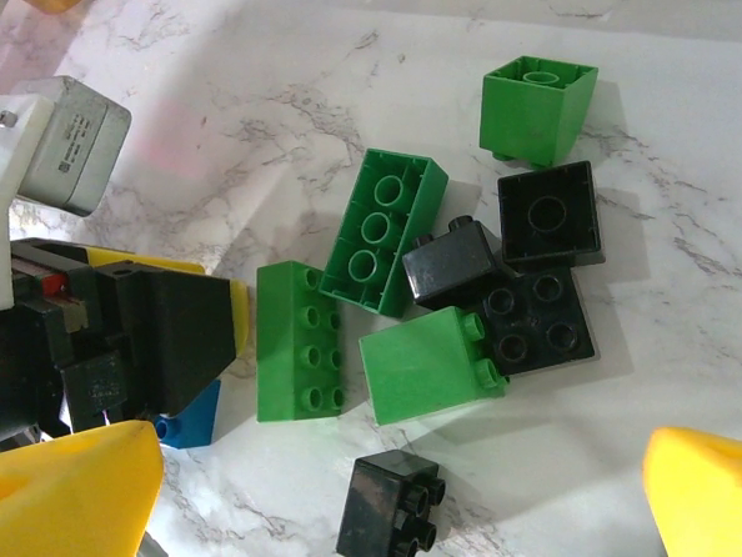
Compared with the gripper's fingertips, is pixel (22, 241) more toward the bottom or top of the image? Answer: top
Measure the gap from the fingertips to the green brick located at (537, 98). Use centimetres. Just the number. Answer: 13
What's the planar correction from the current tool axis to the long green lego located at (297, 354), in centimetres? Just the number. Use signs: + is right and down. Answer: [-4, 4]
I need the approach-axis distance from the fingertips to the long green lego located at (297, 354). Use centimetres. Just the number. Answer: 9
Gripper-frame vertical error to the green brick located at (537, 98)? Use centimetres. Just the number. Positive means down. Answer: -5
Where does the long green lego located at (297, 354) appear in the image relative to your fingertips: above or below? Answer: above
